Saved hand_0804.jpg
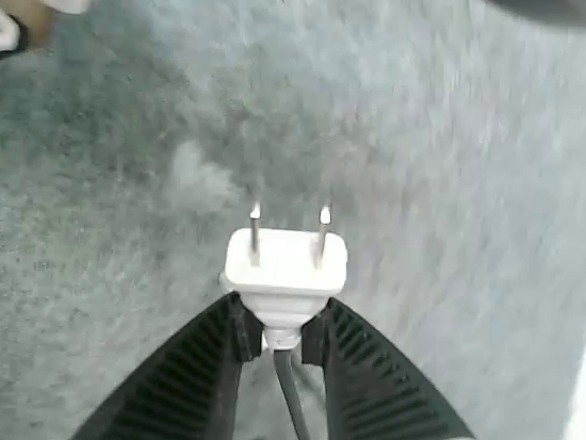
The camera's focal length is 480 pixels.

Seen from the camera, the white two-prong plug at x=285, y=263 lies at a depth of 0.111 m.
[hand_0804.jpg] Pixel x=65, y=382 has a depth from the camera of 0.256 m.
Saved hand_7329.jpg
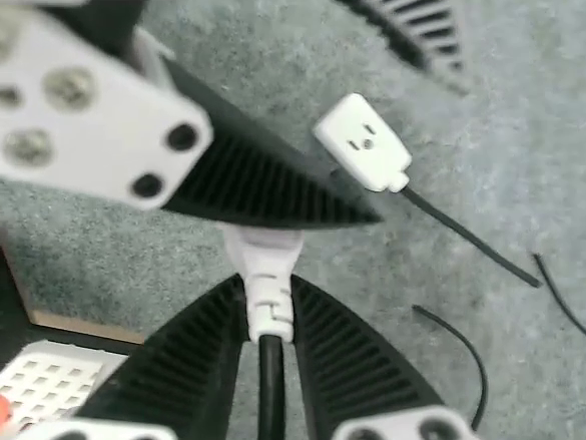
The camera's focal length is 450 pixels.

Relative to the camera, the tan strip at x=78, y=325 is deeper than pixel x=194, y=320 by 0.146 m.
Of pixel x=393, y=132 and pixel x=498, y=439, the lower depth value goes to pixel x=393, y=132.
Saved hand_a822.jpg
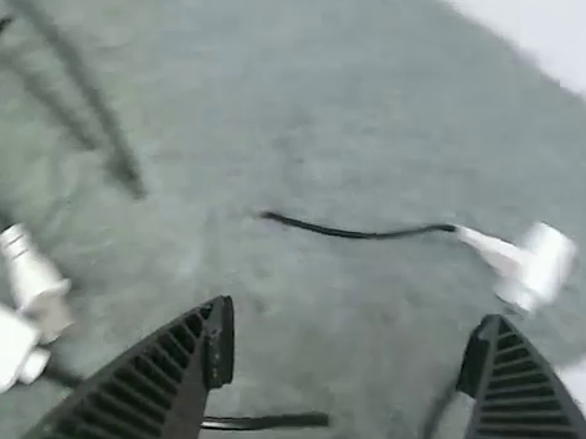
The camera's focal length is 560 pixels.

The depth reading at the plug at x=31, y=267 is 0.246 m.
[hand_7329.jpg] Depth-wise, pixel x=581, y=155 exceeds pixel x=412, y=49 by 0.204 m.
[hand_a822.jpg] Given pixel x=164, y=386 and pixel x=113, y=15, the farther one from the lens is pixel x=113, y=15.
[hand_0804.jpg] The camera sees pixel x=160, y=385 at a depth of 0.091 m.
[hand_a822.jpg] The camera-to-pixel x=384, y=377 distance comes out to 0.299 m.
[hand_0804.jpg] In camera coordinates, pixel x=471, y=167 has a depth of 0.366 m.
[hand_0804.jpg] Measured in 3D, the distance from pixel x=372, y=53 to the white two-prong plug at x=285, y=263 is 0.241 m.
